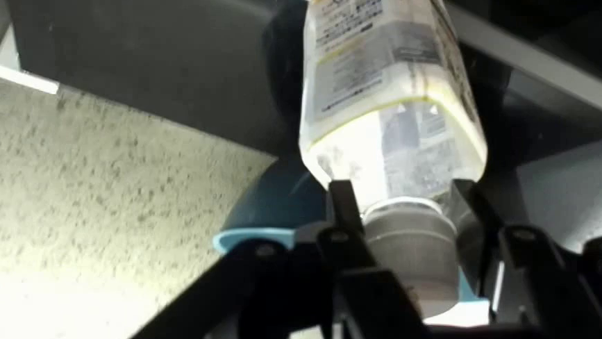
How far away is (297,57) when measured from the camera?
1.306 ft

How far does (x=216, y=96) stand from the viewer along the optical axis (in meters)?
0.487

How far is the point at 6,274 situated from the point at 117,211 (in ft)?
0.403

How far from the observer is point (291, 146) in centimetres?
56.0

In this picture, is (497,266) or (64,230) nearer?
(497,266)

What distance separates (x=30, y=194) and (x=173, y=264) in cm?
17.0

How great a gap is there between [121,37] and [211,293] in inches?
14.39

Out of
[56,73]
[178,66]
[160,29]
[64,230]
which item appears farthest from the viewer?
[64,230]

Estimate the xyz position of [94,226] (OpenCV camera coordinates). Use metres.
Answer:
(-0.228, 0.063, 0.569)

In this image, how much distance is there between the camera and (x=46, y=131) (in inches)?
22.51

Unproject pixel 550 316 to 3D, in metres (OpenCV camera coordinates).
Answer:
(0.045, 0.026, 0.090)

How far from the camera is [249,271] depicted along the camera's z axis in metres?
0.112

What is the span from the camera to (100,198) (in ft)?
1.900

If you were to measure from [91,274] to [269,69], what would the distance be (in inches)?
12.19

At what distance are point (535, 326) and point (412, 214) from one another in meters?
0.059

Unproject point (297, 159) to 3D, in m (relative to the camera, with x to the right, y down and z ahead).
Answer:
(-0.003, -0.009, 0.477)

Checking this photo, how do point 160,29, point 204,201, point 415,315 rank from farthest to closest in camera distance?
point 204,201 > point 160,29 > point 415,315

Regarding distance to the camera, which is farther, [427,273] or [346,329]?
[427,273]

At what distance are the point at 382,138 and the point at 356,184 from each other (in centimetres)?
1.8

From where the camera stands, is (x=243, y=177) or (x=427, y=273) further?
(x=243, y=177)

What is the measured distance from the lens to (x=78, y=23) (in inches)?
16.13

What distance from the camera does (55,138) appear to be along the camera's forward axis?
57.4 centimetres

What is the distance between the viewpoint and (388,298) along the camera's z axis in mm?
95
